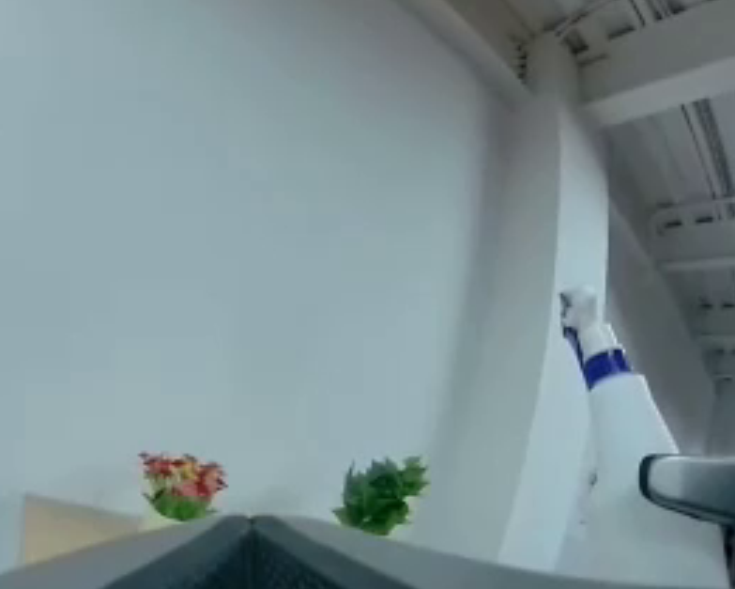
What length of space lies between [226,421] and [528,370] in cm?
145.9

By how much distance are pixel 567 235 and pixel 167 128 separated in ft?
6.660

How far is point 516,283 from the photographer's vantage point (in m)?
2.258

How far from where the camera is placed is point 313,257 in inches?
58.41

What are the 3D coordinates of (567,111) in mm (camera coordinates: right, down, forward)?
(1266, -1110, 2522)

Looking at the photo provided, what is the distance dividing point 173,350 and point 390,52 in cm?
171.7

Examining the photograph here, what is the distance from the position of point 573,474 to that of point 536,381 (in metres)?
0.702

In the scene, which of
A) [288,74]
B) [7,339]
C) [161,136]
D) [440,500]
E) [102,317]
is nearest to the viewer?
[7,339]

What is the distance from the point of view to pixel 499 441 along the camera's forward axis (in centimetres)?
197.2

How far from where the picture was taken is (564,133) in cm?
243.5

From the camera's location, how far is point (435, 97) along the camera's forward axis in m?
2.127

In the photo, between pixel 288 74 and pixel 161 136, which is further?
pixel 288 74

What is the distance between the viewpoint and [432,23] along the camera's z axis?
7.295 ft

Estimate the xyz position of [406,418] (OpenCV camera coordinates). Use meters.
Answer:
(0.171, 0.506, 1.736)

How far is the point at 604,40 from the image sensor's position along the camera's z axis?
8.684ft

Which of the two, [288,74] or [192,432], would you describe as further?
[288,74]

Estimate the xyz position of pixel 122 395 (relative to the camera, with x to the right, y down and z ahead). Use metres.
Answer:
(-0.618, 0.266, 0.947)

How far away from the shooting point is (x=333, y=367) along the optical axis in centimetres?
148.6

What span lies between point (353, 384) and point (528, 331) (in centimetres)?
102.2

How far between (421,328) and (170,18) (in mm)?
1539

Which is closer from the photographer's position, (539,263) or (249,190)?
(249,190)

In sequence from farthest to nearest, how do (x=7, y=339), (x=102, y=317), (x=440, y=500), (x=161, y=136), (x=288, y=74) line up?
(x=440, y=500) > (x=288, y=74) > (x=161, y=136) > (x=102, y=317) > (x=7, y=339)

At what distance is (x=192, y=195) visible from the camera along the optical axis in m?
1.187
